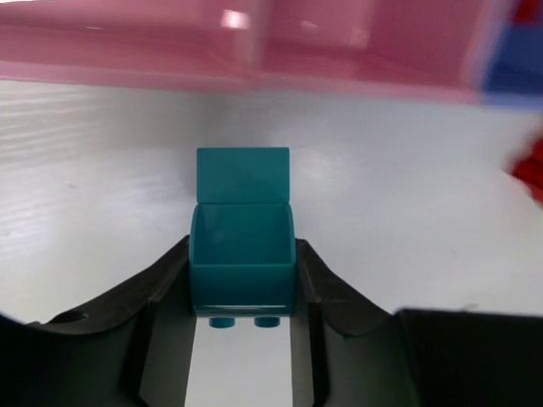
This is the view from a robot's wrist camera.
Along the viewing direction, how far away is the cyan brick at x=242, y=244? 12.7 cm
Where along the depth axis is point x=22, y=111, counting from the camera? 15.3 cm
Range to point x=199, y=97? 17.2 cm
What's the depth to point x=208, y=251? 12.5 cm
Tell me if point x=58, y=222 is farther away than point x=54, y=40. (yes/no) Yes
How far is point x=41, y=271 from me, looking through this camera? 18.7 cm
